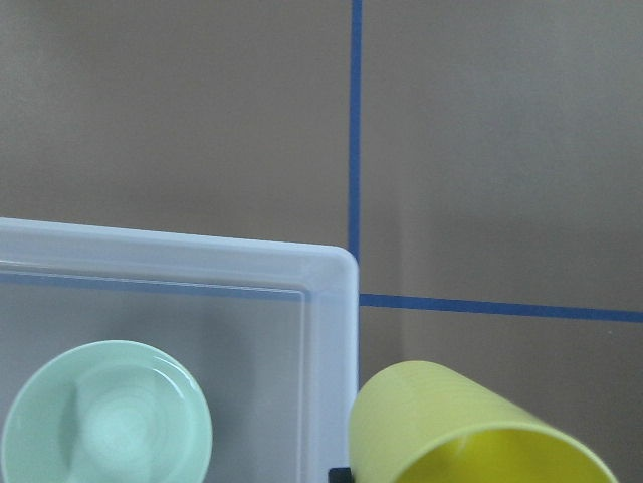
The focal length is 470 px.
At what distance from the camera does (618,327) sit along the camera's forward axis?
0.428 m

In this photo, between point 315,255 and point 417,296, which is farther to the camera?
point 417,296

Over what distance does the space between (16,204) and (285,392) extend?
24.6 centimetres

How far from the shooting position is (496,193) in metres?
0.431

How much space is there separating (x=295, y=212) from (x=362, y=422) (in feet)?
0.791

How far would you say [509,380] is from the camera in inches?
15.61

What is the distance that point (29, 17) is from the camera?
37.8 cm

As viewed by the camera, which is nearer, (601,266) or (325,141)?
(325,141)

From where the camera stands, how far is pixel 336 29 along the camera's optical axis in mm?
434

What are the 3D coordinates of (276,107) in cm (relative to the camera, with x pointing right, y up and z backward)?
(-3.9, 11.9, -40.5)

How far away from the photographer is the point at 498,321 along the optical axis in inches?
15.97

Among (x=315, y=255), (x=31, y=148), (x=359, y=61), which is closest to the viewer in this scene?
(x=315, y=255)

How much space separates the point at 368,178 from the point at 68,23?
28.0cm

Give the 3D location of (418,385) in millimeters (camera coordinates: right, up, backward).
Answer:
(35, -51, -168)

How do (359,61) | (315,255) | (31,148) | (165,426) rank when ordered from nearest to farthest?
(315,255), (165,426), (31,148), (359,61)

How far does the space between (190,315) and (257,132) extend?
161 millimetres

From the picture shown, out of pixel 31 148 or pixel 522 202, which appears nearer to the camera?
pixel 31 148

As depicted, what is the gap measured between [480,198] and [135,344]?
1.024 ft

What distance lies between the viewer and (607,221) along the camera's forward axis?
45.0 centimetres

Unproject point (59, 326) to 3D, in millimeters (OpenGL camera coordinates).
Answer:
(-189, -59, -336)

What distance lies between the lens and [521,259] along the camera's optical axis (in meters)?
0.423

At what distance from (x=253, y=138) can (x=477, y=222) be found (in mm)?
212

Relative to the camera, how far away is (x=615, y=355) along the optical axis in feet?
1.383
